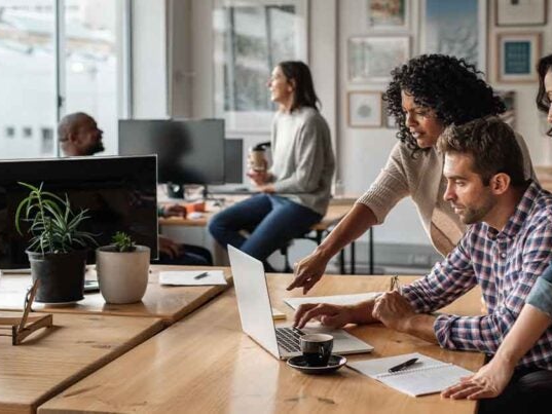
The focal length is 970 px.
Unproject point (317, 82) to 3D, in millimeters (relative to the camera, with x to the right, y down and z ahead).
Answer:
(312, -945, 7400)

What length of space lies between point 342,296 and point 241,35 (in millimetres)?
5069

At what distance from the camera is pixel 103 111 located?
7.11 meters

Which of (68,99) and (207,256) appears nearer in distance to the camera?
(207,256)

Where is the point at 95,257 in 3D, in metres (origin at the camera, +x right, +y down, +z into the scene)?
(-0.52, 0.15, 2.86)

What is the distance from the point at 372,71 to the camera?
728 centimetres

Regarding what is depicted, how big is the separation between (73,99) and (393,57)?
2.34 metres

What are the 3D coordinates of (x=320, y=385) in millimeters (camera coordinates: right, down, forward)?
(87, 350, 1908)

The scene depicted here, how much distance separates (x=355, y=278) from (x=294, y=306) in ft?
1.60

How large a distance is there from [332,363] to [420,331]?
331 millimetres

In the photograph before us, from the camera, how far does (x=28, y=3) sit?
6.18 m

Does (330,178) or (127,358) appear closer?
(127,358)

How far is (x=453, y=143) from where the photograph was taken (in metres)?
2.26

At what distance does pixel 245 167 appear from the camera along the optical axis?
764 cm

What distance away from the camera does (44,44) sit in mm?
6357

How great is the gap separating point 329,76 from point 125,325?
5142 millimetres

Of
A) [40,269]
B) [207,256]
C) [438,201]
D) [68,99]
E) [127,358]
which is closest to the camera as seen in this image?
[127,358]

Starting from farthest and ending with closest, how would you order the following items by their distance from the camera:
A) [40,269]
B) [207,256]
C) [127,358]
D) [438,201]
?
[207,256] > [438,201] > [40,269] > [127,358]

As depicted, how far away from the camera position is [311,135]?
17.7 ft

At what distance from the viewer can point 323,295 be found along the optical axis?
9.31 feet

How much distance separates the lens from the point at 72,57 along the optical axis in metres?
6.61

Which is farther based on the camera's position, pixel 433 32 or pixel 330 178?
pixel 433 32

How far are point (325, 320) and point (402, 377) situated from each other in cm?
49
